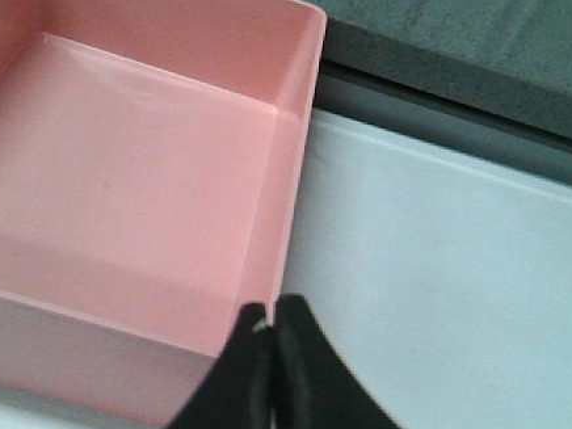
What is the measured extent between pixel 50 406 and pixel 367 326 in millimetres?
207

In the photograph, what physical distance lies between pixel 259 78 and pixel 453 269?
223 mm

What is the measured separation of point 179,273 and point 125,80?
0.194 metres

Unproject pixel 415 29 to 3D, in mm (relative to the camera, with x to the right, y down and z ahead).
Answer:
(110, -157, 544)

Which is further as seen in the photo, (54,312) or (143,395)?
(143,395)

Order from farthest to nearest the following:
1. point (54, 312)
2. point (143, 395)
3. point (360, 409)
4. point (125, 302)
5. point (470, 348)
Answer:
point (470, 348) → point (125, 302) → point (143, 395) → point (54, 312) → point (360, 409)

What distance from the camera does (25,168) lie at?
440 millimetres

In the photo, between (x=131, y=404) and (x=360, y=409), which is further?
(x=131, y=404)

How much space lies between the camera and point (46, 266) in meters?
0.398

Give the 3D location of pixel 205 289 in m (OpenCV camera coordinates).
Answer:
(-0.053, 0.048, 0.423)

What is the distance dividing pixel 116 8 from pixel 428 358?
358 mm

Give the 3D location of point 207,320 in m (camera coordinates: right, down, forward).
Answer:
(-0.049, 0.066, 0.409)

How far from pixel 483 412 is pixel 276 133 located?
25.7cm

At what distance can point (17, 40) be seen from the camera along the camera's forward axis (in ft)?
1.639

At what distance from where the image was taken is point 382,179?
0.550 m

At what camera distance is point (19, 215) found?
16.34 inches

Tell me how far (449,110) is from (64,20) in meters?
0.341

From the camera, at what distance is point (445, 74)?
0.541 m

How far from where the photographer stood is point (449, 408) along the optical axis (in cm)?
42.6

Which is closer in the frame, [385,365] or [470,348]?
[385,365]

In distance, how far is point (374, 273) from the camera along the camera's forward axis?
480 mm

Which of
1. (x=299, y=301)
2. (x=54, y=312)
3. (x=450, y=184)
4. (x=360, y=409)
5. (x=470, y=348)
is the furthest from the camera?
(x=450, y=184)

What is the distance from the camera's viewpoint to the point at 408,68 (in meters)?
0.542
